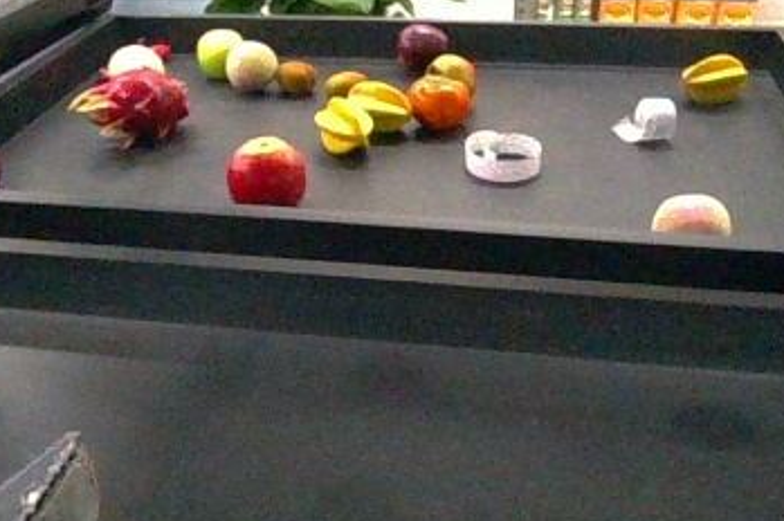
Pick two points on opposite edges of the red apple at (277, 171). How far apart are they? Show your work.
Actual size ≈ 9.4 cm
Opposite edges: (228, 171), (306, 171)
Apparent size = 306 - 228 = 78 px
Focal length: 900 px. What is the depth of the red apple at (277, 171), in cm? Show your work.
Distance = focal length · actual size / apparent size = 900 · 9.4 / 78 = 108.5 cm
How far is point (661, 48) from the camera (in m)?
1.47
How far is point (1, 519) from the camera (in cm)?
8.3
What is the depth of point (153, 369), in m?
0.82
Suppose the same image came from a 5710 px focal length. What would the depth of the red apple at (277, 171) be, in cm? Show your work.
Distance = focal length · actual size / apparent size = 5710 · 9.4 / 78 = 688.1 cm
